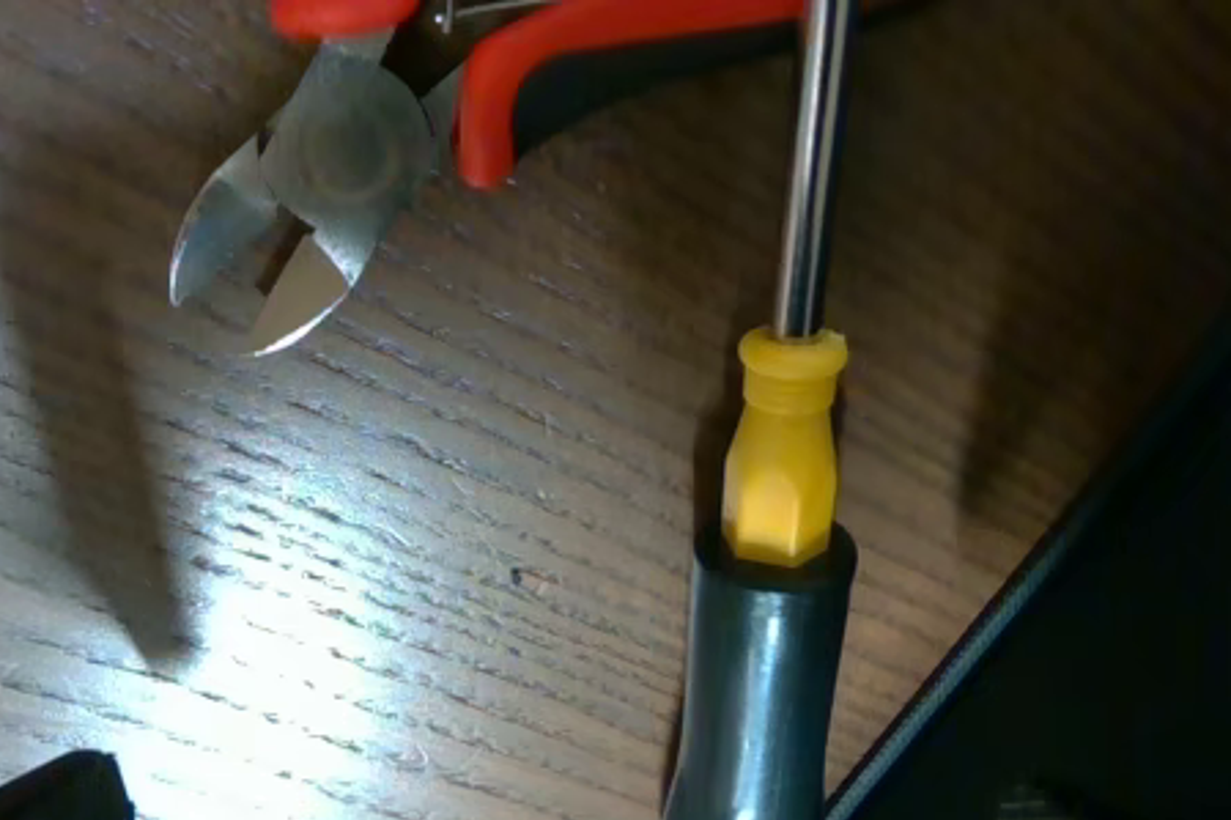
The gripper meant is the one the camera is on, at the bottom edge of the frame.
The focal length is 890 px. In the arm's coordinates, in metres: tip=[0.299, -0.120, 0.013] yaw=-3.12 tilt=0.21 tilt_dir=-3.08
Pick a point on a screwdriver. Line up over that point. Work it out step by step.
Screwdriver: pixel (771, 580)
Where the gripper would land: (524, 668)
Gap right in the image ≈ 0.024 m
Gap up in the image ≈ 0.021 m
Image right, in the arm's axes = (cos(yaw), sin(yaw)) = (cos(-3.12), sin(-3.12)) = (-1.000, -0.022)
Image up, in the arm's axes = (-sin(yaw), cos(yaw)) = (0.022, -1.000)
Move = gap right * image right + gap up * image up = 0.024 * (-1.000, -0.022) + 0.021 * (0.022, -1.000) = (-0.024, -0.022) m
New position = tip + move = (0.299, -0.120) + (-0.024, -0.022) = (0.275, -0.142) m
Distance to move = sqrt((-0.024)^2 + (-0.022)^2) = 0.033 m
Lined up to begin with (within 0.02 m)? 0.033 >= 0.02, so no
